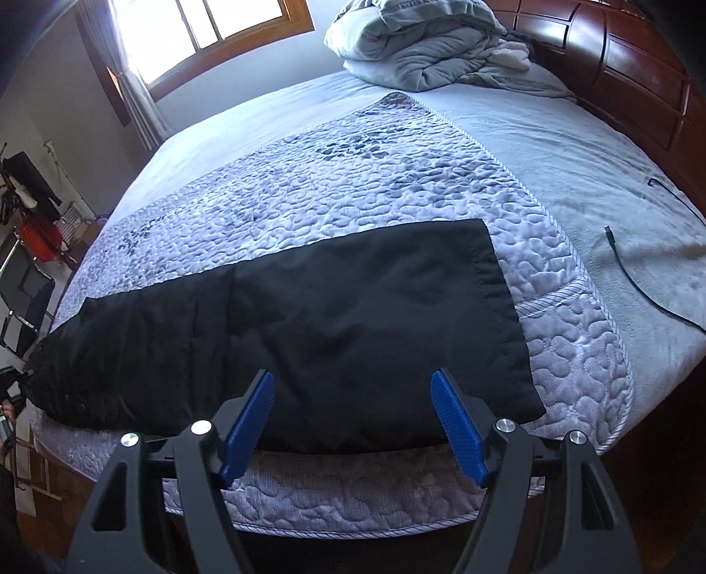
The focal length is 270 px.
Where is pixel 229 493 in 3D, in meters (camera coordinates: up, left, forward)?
(-0.187, 0.120, 0.194)

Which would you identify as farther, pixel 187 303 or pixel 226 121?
pixel 226 121

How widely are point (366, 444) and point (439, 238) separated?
0.196 meters

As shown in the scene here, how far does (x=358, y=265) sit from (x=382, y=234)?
0.136 feet

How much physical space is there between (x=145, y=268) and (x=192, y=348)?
30.9cm

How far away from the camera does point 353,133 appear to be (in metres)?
0.536

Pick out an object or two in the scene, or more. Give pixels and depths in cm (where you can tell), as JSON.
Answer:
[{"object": "black cable", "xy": [634, 280]}, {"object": "black pants", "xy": [309, 318], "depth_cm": 23.9}, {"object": "quilt", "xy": [353, 186], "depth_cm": 39.1}, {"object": "bed", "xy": [574, 146]}]

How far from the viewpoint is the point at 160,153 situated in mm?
1058

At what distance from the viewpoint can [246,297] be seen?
0.910ft

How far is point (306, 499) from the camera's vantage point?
18.4cm

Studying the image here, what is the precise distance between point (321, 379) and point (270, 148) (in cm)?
66.3

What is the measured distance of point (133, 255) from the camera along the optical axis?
1.607ft

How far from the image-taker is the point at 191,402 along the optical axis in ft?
0.795

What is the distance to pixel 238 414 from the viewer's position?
8.3 centimetres

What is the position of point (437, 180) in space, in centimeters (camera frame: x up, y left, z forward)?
(17.4, -12.4, 35.4)

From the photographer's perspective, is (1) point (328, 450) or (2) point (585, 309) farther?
(2) point (585, 309)

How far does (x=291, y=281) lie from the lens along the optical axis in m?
0.270

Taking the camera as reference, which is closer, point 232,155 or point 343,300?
point 343,300
